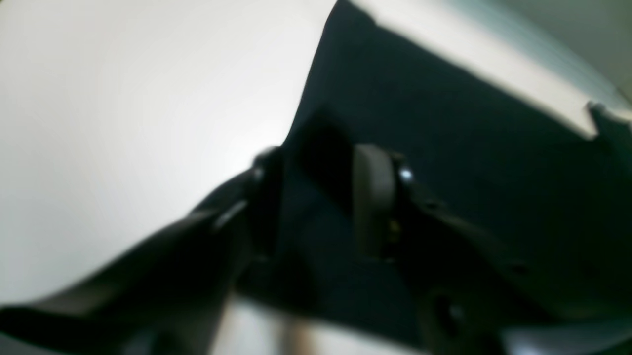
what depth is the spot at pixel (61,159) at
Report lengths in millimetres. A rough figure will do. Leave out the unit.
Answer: 166
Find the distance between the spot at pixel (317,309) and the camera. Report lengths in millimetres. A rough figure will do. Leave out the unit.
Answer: 169
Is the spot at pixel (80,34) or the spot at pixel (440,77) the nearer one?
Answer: spot at pixel (80,34)
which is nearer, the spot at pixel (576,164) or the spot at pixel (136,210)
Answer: spot at pixel (136,210)
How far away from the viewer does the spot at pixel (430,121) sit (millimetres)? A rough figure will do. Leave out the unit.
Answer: 279
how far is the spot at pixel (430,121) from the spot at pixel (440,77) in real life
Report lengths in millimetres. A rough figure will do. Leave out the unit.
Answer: 75
